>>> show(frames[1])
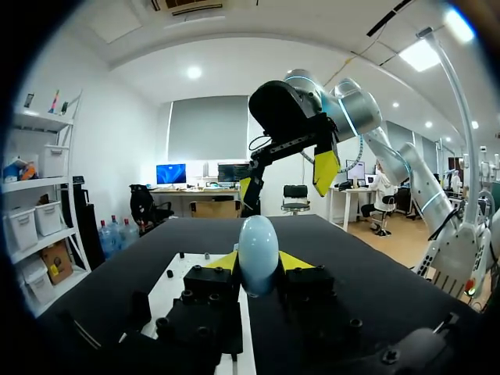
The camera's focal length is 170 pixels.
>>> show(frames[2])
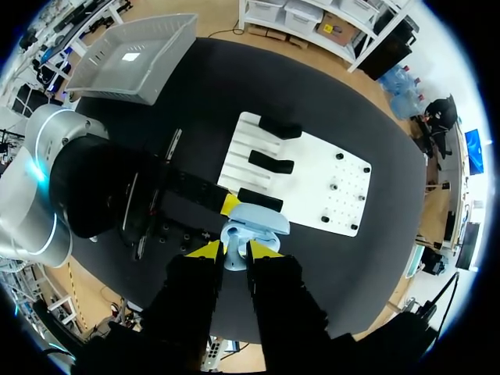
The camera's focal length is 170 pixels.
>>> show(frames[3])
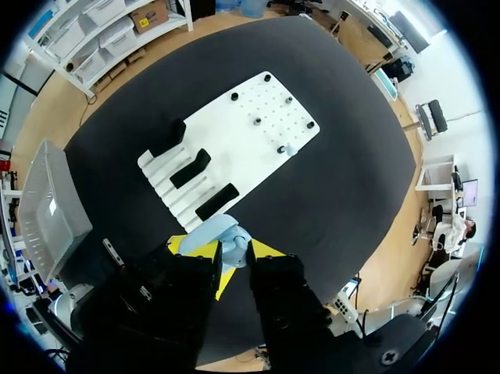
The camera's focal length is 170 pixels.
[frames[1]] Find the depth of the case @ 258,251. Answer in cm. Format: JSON {"result_cm": 9}
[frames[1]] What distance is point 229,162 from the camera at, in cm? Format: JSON {"result_cm": 270}
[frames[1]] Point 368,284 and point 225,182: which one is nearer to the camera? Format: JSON {"result": "point 368,284"}
